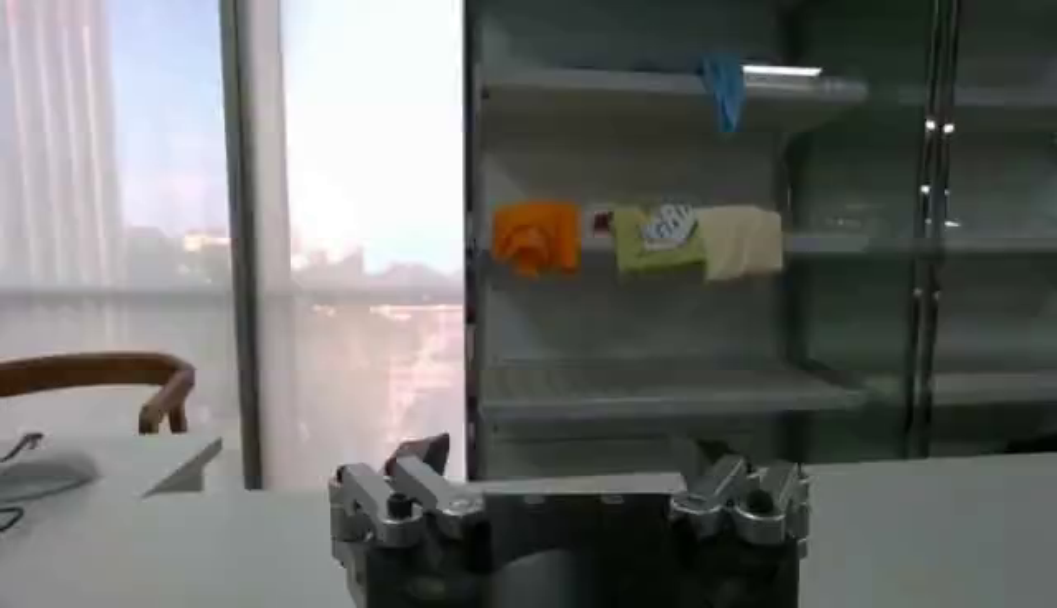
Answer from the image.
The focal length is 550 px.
Prompt: For a two-finger grasp, how wide is the cloth at (534, 225), in centimeters? Round it. Digits only.
Response: 18

Prompt: Can you tell how far the cloth at (534, 225) is from the camera, in centimeters? Round it. Digits only.
Response: 113

